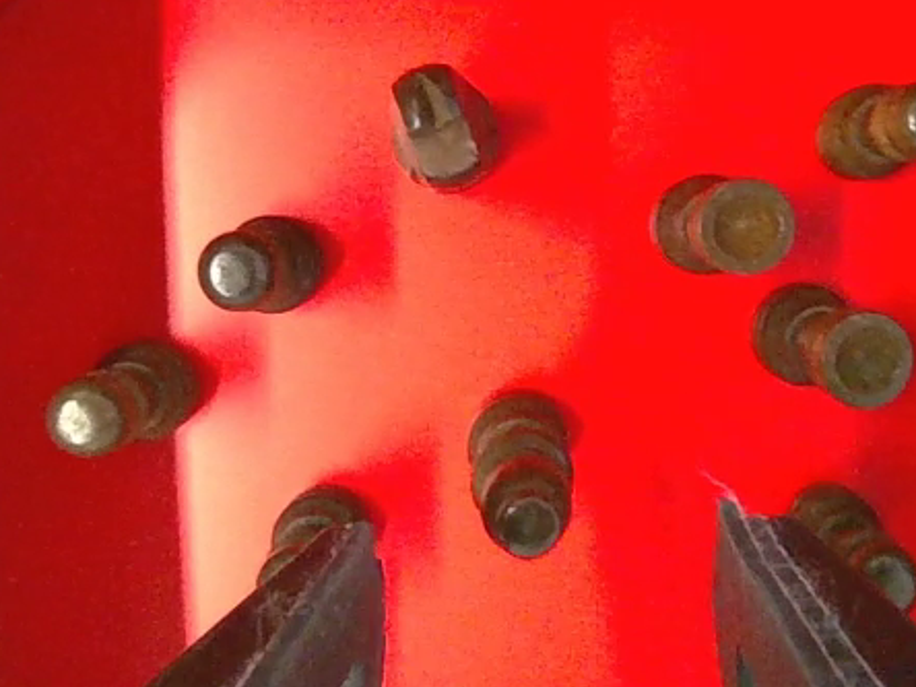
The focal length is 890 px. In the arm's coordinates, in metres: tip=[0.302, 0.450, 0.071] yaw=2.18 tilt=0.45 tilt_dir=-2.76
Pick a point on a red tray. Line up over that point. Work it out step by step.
Red tray: at (46, 42)
Spot straight below the gripper: (555, 520)
Offset right in the image: about -0.081 m
Offset up in the image: about 0.070 m
Image right, in the arm's axes = (cos(yaw), sin(yaw)) = (cos(2.18), sin(2.18)) = (-0.572, 0.820)
Image up, in the arm's axes = (-sin(yaw), cos(yaw)) = (-0.820, -0.572)
Move = offset right * image right + offset up * image up = -0.081 * (-0.572, 0.820) + 0.070 * (-0.820, -0.572) = (-0.011, -0.106) m
Target = tip + move = (0.302, 0.450) + (-0.011, -0.106) = (0.291, 0.344) m
Distance to move = sqrt((-0.011)^2 + (-0.106)^2) = 0.107 m
Already lined up (within 0.02 m)? 0.107 >= 0.02, so no
